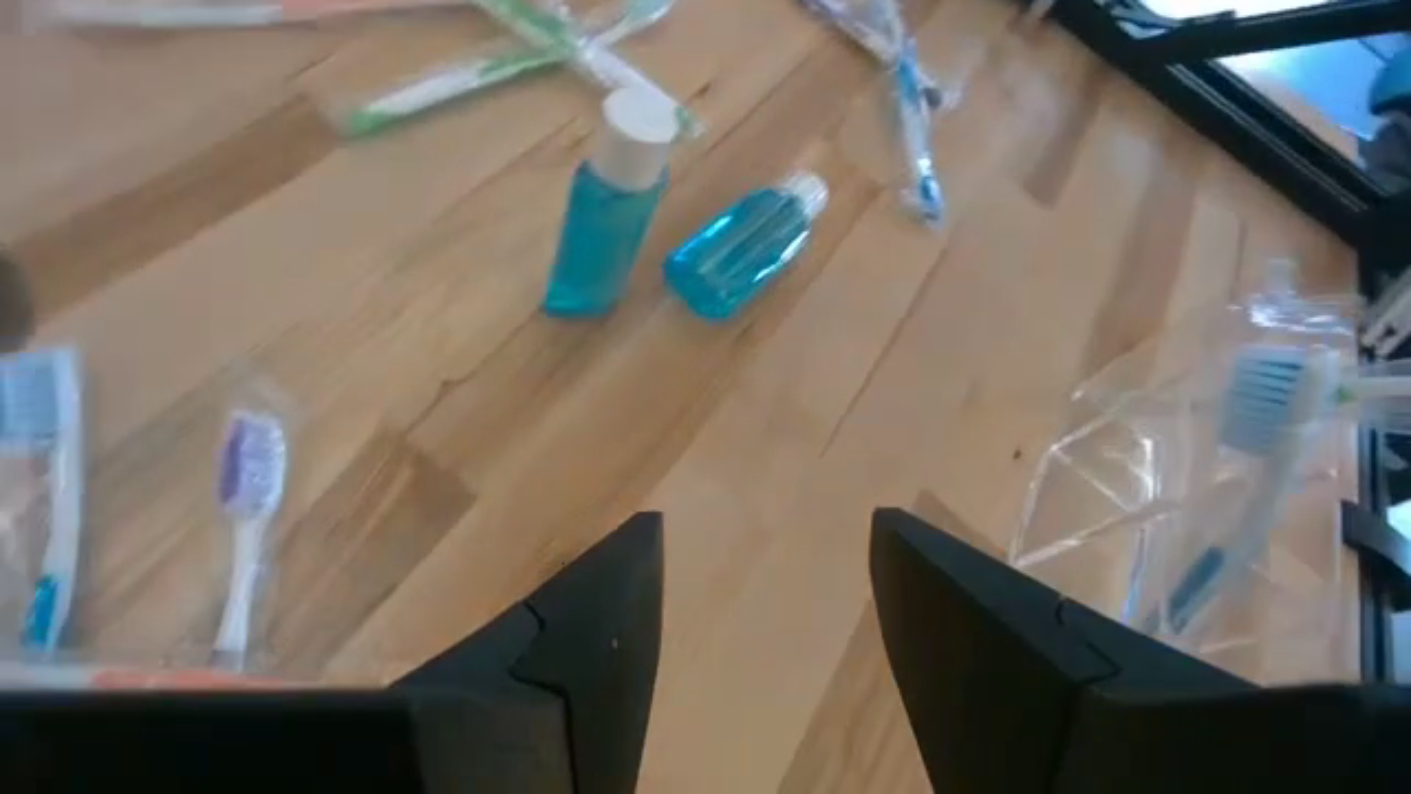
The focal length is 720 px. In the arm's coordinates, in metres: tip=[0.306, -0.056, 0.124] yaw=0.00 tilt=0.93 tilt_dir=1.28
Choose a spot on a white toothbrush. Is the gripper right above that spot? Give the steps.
White toothbrush: pixel (256, 444)
Going straight down, the gripper lands at: (586, 673)
Offset right in the image ~ -0.106 m
Offset up in the image ~ 0.058 m
Image right, in the arm's axes = (cos(yaw), sin(yaw)) = (cos(0.00), sin(0.00)) = (1.000, 0.000)
Image up, in the arm's axes = (-sin(yaw), cos(yaw)) = (0.000, 1.000)
Move = offset right * image right + offset up * image up = -0.106 * (1.000, 0.000) + 0.058 * (0.000, 1.000) = (-0.106, 0.058) m
New position = tip + move = (0.306, -0.056) + (-0.106, 0.058) = (0.200, 0.002) m
Length of the move = sqrt((-0.106)**2 + 0.058**2) = 0.121 m
Lined up (within 0.02 m)? 0.121 >= 0.02, so no
